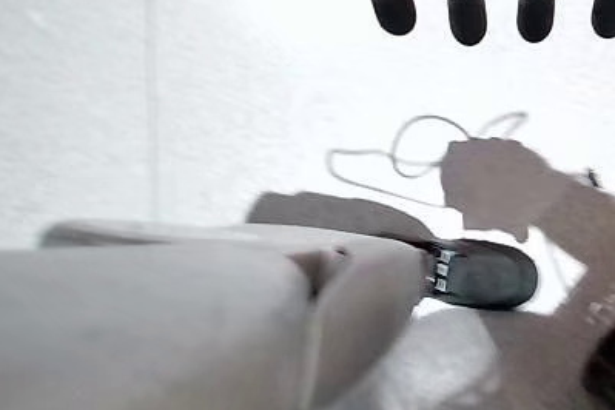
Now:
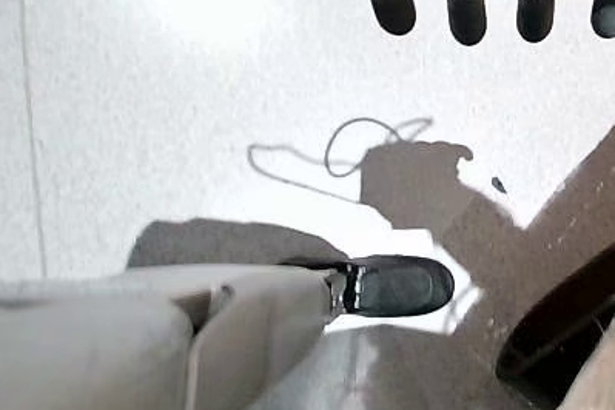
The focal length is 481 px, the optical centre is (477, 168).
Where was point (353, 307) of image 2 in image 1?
[440, 291]
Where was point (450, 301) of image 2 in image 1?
[535, 297]
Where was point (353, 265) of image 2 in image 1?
[440, 247]
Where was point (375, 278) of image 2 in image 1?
[462, 262]
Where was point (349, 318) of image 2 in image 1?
[433, 302]
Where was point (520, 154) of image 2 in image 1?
out of view
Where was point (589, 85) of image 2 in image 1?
out of view
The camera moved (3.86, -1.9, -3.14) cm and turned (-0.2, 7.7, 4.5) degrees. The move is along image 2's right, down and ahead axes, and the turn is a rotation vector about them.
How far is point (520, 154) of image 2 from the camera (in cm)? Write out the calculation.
In image 1: out of view, so can't triangulate
Depth by eye ≈ 60.9 cm
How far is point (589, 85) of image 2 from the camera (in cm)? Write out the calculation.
In image 1: out of view, so can't triangulate
Depth by eye ≈ 62.8 cm
